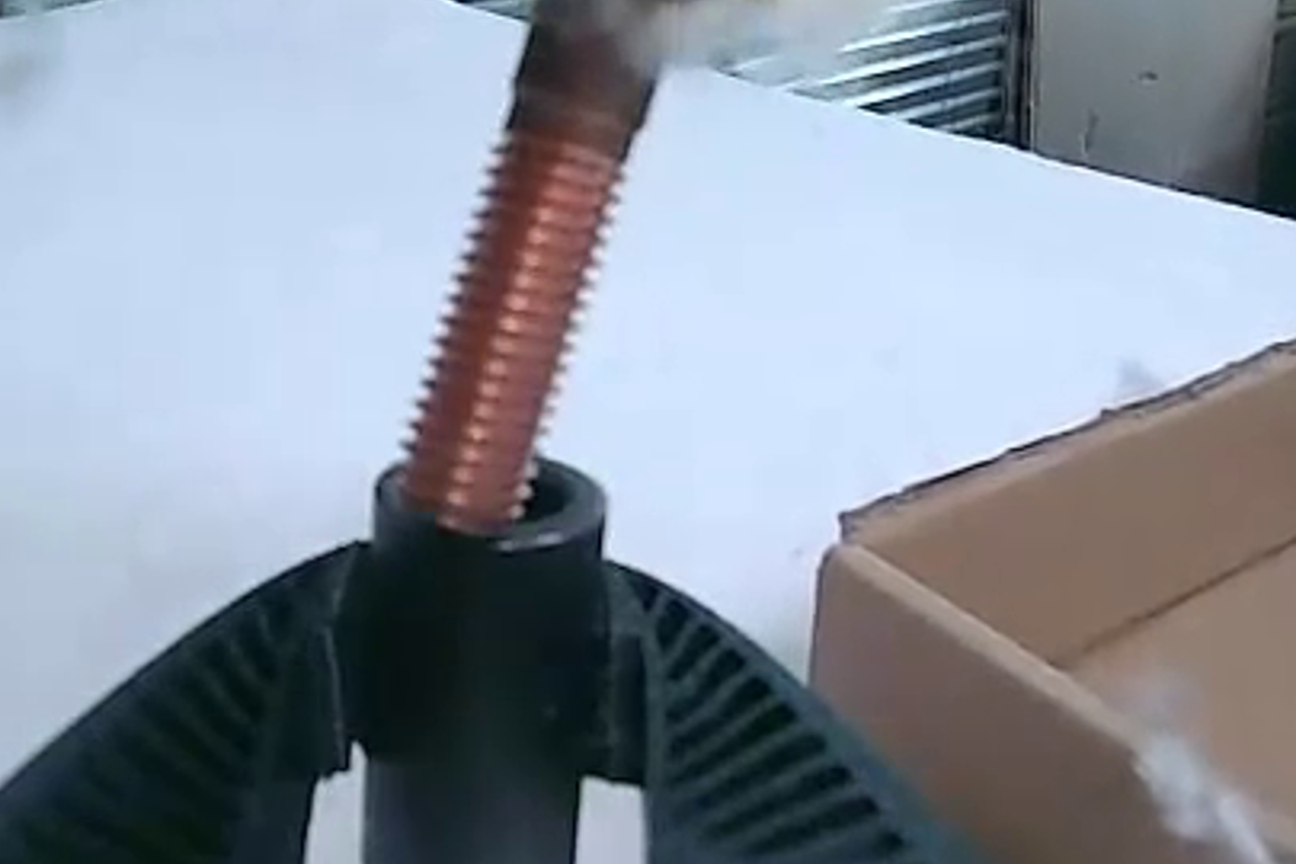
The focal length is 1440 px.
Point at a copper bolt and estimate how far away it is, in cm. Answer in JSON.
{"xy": [584, 94], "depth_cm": 9.4}
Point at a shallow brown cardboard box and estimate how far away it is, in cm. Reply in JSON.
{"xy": [1278, 536], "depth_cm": 25.5}
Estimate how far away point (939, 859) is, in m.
0.088
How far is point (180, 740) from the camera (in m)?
0.098
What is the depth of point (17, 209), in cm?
39.5
